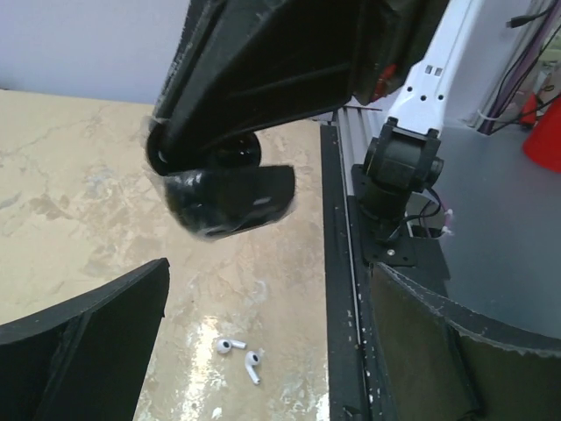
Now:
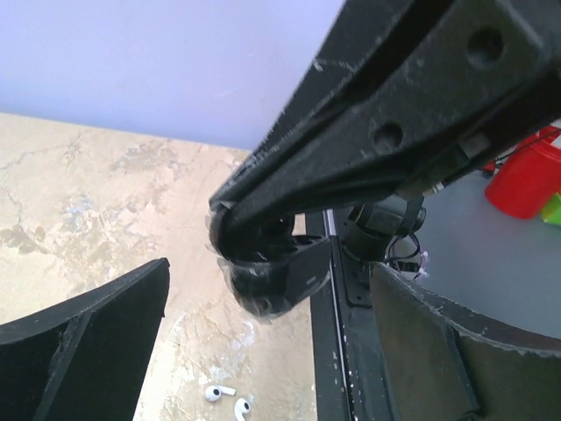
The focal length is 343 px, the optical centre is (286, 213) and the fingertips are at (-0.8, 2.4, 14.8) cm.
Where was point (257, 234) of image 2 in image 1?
[208, 159]
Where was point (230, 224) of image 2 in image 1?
[166, 141]
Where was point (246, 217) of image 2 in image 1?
[178, 130]
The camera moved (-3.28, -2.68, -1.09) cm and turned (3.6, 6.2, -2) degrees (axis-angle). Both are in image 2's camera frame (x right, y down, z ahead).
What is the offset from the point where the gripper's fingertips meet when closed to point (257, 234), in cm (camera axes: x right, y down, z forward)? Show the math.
Same point in image 1: (208, 159)
Lens distortion: small
Without the rotation = (208, 159) rotated by (-3.6, -6.2, 2) degrees = (170, 176)
Disparity in x = 170 - 257 = -87 px
Pixels from centre = 170 - 286 = -116 px
Depth = (focal length × move right - pixels from centre × move ahead) / disparity = (343 × (-3.28) - (-116) × (-1.09)) / (-87) = (-1125.04 - 126.44) / (-87) = -1251.48 / (-87) = 14.4 cm
Right of the camera = (x - centre x) × depth / focal length = (257 - 286) × 14.4 / 343 = -1.2 cm
Down from the camera = (y - centre y) × depth / focal length = (234 - 213) × 14.4 / 343 = 0.9 cm
From the fingertips = (right, down, depth) - fingertips = (-1.2, 0.9, 14.4) - (-0.8, 2.4, 14.8) = (-0.4, -1.5, -0.4) cm
Between the fingers? maybe
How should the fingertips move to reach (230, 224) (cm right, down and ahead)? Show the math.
Same point in image 1: (166, 141)
Lens distortion: small
Without the rotation = (166, 141) rotated by (-3.6, -6.2, 2) degrees = (127, 156)
Disparity in x = 127 - 230 = -103 px
Pixels from centre = 127 - 286 = -159 px
Depth = (focal length × move right - pixels from centre × move ahead) / disparity = (343 × (-3.28) - (-159) × (-1.09)) / (-103) = (-1125.04 - 173.31) / (-103) = -1298.35 / (-103) = 12.6 cm
Right of the camera = (x - centre x) × depth / focal length = (230 - 286) × 12.6 / 343 = -2.1 cm
Down from the camera = (y - centre y) × depth / focal length = (224 - 213) × 12.6 / 343 = 0.4 cm
From the fingertips = (right, down, depth) - fingertips = (-2.1, 0.4, 12.6) - (-0.8, 2.4, 14.8) = (-1.3, -2.0, -2.2) cm
Between the fingers? no
